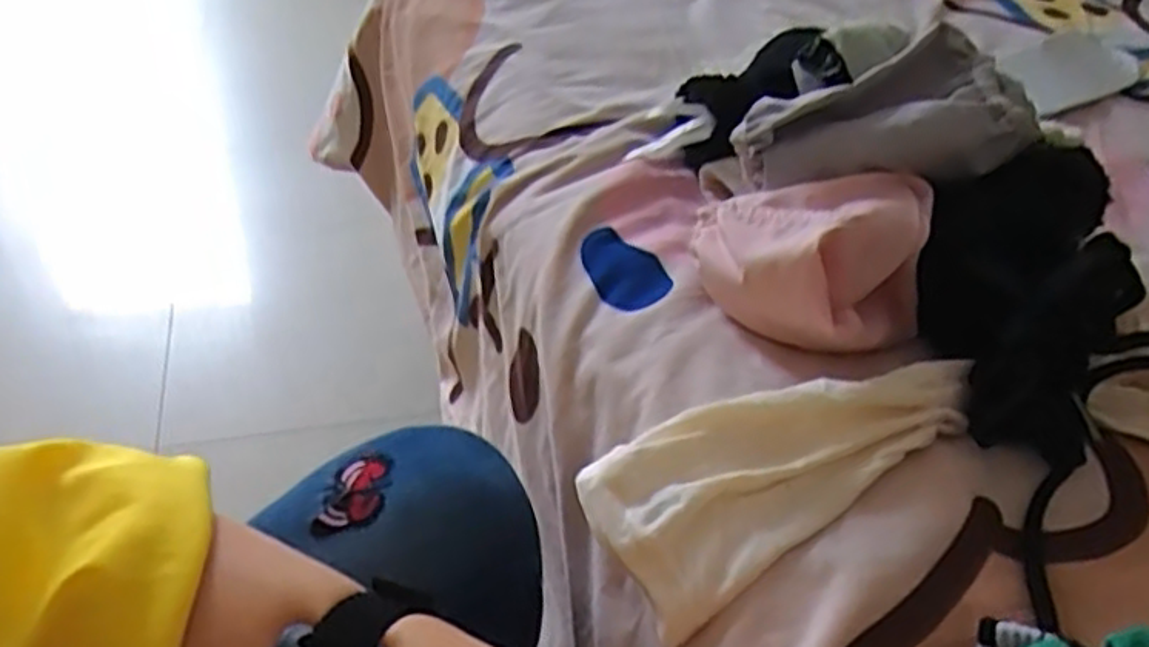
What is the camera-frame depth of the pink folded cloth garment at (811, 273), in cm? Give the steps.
Opposite edges: (690, 241), (925, 241)
Physical size across the view ≈ 11.1 cm
Size in the image = 925 - 690 = 235 px
Focal length ≈ 860 px
Depth = focal length · physical size / size in the image = 860 · 11.1 / 235 = 40.6 cm
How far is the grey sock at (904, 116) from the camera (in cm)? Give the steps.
Opposite edges: (750, 188), (1009, 76)
Physical size across the view ≈ 14.0 cm
Size in the image = √((1009 - 750)² + (188 - 76)²) = 282 px
Depth = focal length · physical size / size in the image = 860 · 14.0 / 282 = 42.7 cm
